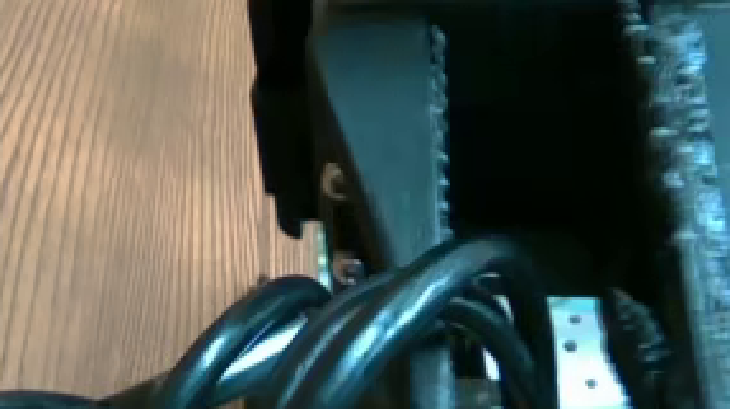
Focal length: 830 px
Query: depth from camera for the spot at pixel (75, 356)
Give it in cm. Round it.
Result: around 44 centimetres
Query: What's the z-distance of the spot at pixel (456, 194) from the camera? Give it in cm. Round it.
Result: around 17 centimetres
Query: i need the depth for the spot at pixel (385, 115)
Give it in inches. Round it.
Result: around 5 inches
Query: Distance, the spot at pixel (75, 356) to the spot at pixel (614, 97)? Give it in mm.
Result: around 370 millimetres
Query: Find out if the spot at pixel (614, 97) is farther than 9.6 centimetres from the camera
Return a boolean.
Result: true
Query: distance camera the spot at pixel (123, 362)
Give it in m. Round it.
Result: around 0.46 metres
